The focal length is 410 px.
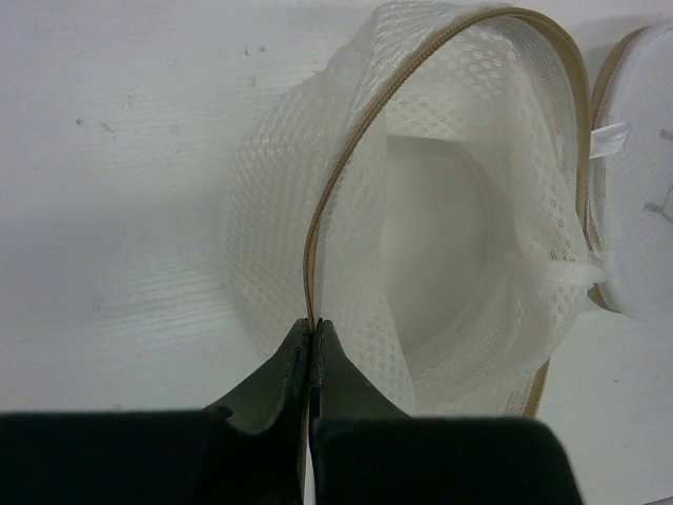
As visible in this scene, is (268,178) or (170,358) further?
(170,358)

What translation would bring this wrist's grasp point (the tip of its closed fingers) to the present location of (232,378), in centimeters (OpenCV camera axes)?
(-5.5, 4.6, 8.6)

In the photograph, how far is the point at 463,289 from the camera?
0.809 feet

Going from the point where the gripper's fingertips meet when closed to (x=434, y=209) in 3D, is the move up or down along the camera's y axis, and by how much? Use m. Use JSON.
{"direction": "up", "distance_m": 0.051}

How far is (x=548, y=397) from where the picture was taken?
0.28 meters

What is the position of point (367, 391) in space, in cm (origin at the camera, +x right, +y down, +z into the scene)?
(0.5, 2.8, 8.4)

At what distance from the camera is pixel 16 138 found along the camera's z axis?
0.626ft

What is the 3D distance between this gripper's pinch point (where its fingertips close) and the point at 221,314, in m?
0.10

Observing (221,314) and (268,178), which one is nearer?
(268,178)

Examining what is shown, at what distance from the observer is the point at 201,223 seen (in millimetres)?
213

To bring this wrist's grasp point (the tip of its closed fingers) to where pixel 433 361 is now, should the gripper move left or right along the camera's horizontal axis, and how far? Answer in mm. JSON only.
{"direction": "right", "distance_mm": 58}

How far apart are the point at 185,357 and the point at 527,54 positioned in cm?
23.1

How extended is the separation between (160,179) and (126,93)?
4.3 centimetres

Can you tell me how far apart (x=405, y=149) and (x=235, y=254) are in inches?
4.22

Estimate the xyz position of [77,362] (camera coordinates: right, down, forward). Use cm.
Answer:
(-14.2, 5.7, 21.7)

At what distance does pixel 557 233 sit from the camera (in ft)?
0.65

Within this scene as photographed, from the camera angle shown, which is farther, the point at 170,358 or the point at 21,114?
the point at 170,358

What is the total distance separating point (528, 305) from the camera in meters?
0.20

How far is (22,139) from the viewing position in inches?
7.53

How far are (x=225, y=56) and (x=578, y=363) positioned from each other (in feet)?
0.94

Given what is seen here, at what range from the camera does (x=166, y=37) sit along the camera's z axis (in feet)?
0.63

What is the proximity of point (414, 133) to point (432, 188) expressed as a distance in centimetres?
3.3

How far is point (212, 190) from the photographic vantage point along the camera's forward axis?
0.692ft

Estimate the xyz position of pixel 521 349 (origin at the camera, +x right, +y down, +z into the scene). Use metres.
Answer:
(0.089, 0.047, 0.205)
